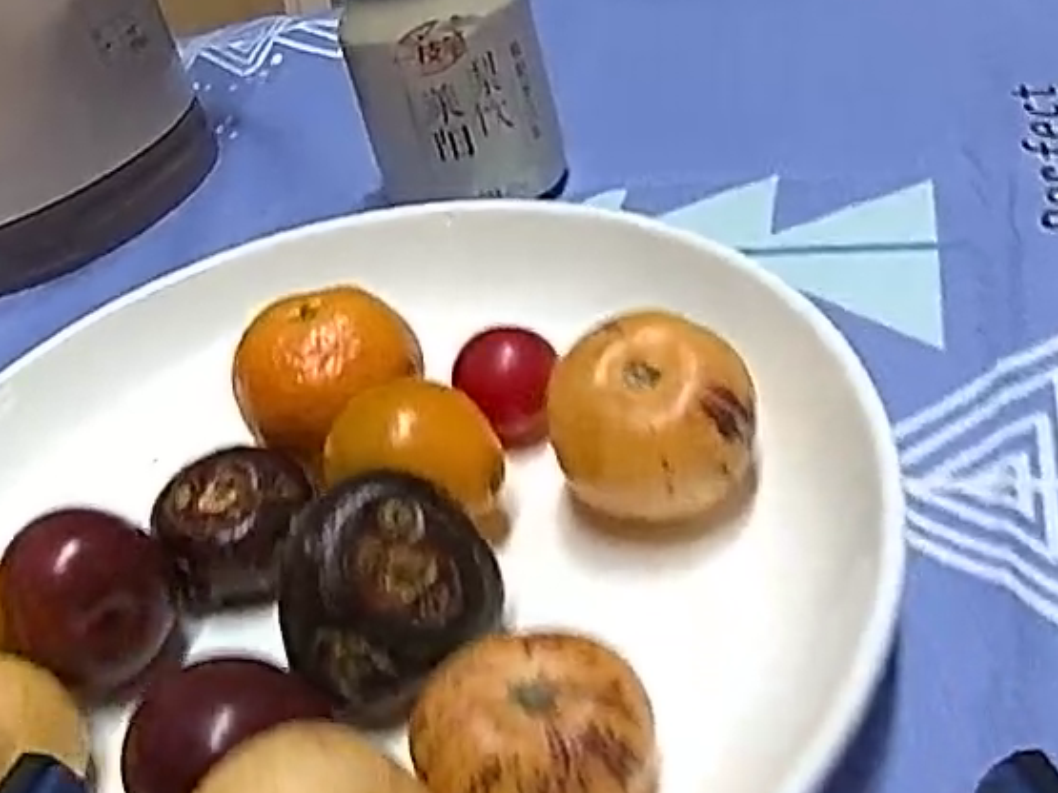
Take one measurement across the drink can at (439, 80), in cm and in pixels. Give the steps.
Actual size ≈ 6.3 cm
Edges: (356, 103), (542, 52)
Size in the image = √((542 - 356)² + (103 - 52)²) = 193 px
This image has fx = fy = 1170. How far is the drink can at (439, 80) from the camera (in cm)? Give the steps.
Depth = focal length · actual size / size in the image = 1170 · 6.3 / 193 = 38.2 cm
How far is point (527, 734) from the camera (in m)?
0.180
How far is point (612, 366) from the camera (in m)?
0.241
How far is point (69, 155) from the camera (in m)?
0.434
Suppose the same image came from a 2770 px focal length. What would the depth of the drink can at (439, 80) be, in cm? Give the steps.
Depth = focal length · actual size / size in the image = 2770 · 6.3 / 193 = 90.4 cm
